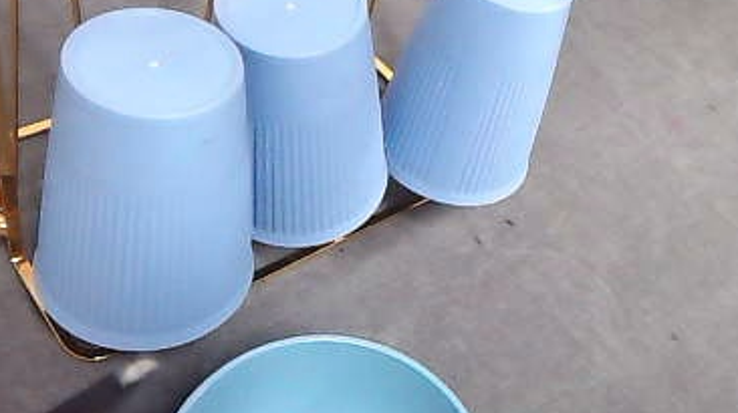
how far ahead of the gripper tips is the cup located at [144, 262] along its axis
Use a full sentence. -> To be level with the cup located at [144, 262], the gripper must still advance 18.2 cm.
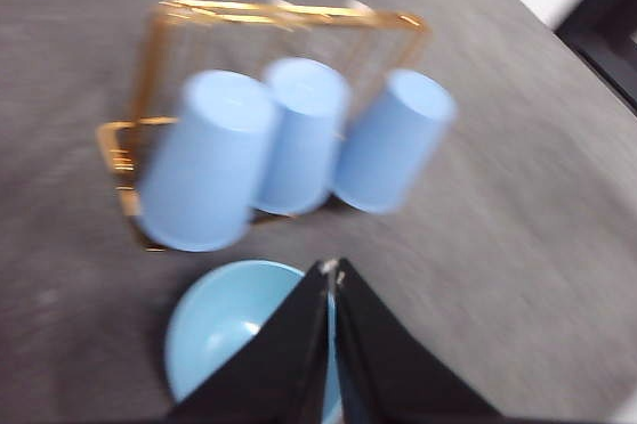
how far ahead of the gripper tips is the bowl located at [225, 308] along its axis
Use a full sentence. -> To be level with the bowl located at [225, 308], the gripper must still advance 19.8 cm.
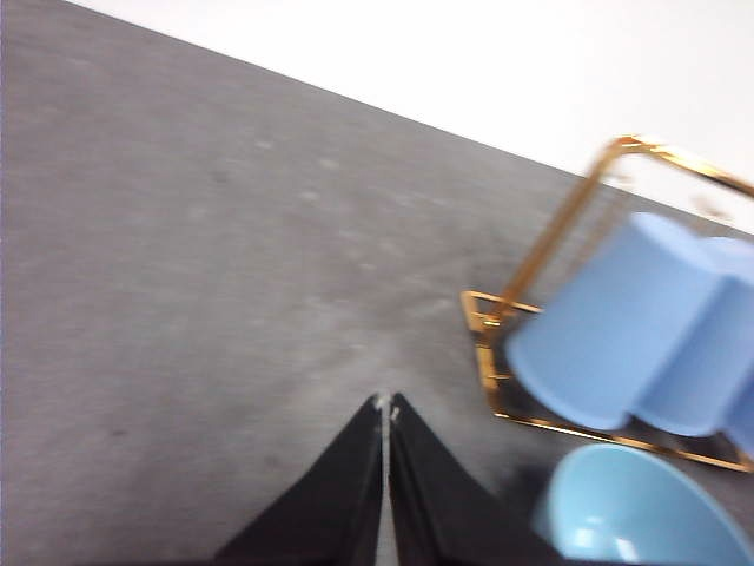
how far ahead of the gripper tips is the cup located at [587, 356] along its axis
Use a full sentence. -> To be level with the cup located at [587, 356], the gripper must still advance 16.2 cm.
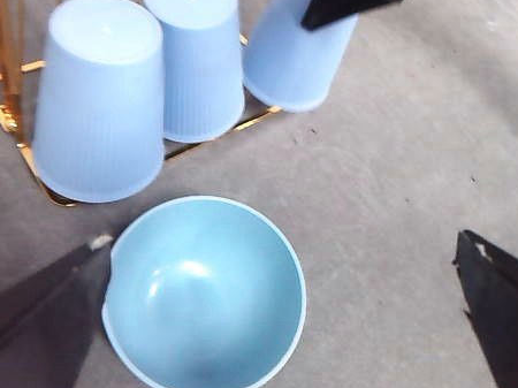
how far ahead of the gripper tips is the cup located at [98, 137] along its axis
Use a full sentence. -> To be level with the cup located at [98, 137], the gripper must still advance 16.9 cm.
